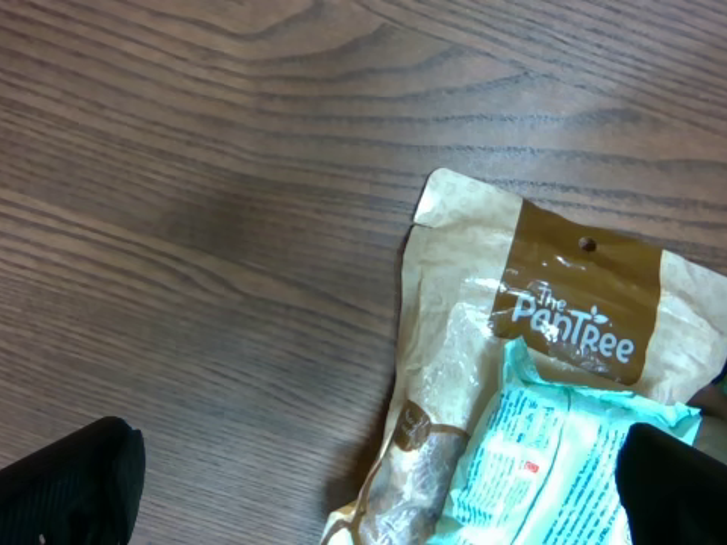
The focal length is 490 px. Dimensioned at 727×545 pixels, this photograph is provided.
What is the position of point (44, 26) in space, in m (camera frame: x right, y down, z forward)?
(-0.140, -0.108, 0.216)

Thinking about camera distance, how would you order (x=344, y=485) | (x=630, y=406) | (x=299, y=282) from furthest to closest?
(x=344, y=485), (x=299, y=282), (x=630, y=406)

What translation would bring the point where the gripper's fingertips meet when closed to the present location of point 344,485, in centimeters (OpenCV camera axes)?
(-1.0, 7.7, 16.1)

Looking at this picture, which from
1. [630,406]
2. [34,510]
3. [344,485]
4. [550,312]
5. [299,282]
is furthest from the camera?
[344,485]

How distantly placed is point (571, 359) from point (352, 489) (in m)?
0.132

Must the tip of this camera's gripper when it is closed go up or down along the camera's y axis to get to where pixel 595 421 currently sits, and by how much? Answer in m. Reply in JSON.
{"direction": "down", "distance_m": 0.022}

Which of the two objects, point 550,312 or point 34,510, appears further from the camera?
point 550,312

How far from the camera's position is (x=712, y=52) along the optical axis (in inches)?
8.21

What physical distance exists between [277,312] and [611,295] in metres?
0.151

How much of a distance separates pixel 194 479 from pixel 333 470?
0.242 ft

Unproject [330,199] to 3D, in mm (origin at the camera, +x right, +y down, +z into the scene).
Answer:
(-15, -34, 227)

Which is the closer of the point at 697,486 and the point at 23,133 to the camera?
the point at 697,486

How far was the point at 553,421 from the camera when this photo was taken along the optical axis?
0.608ft

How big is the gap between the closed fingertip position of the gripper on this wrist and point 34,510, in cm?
5.4

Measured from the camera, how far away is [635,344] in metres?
0.205

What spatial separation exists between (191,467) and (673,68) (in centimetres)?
29.8

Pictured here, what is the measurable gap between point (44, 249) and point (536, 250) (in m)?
0.229

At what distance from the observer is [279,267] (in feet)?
0.767

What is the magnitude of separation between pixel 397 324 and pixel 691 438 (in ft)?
0.416

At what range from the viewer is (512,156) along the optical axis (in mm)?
220

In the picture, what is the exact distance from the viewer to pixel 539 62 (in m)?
0.212

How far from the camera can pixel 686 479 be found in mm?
74

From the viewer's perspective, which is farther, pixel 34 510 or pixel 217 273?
pixel 217 273

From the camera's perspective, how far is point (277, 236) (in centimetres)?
23.1

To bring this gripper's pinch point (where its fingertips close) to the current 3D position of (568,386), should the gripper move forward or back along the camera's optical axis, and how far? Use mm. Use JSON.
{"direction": "forward", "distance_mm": 92}

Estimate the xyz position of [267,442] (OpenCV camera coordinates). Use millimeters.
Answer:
(-49, 88, 253)

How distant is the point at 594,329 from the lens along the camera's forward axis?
0.205 metres
